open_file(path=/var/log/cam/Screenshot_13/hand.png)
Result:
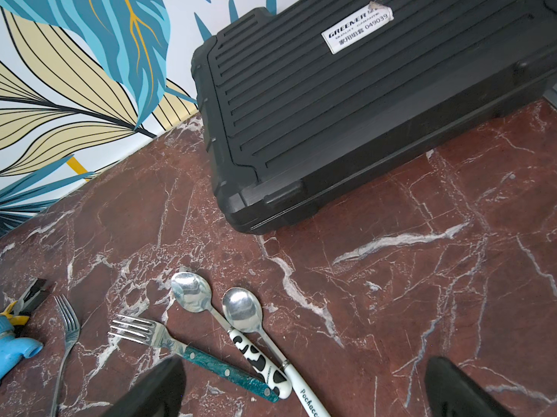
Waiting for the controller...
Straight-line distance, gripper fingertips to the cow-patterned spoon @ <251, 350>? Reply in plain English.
I'd put it at 17.7 cm.
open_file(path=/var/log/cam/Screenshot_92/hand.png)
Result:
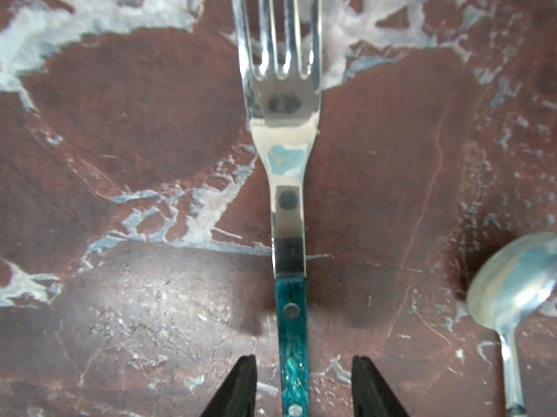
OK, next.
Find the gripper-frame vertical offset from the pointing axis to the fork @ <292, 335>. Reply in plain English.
Looks like 0.5 cm up.
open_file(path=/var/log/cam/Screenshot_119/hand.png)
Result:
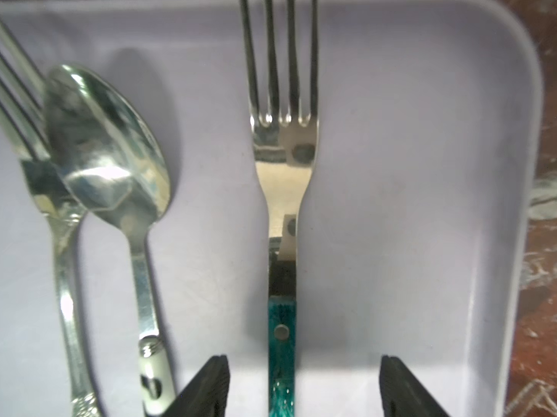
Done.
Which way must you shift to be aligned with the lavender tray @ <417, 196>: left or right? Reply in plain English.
It's right for the lavender tray @ <417, 196>.
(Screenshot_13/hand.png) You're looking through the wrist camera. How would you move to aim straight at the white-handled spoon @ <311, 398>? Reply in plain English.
Move 0.6 cm right and 13.5 cm down.
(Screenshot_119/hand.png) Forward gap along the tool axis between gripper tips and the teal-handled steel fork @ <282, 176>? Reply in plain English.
The teal-handled steel fork @ <282, 176>: 3.5 cm.
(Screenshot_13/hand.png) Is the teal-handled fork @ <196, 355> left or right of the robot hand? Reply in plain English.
Left, no doubt.
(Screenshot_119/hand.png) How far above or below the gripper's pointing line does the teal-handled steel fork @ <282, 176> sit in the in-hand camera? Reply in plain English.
5.8 cm up.
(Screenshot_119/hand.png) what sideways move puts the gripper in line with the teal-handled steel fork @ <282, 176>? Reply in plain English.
For the teal-handled steel fork @ <282, 176>: 0.9 cm left.
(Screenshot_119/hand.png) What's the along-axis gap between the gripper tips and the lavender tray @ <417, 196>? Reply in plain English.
About 3.4 cm.
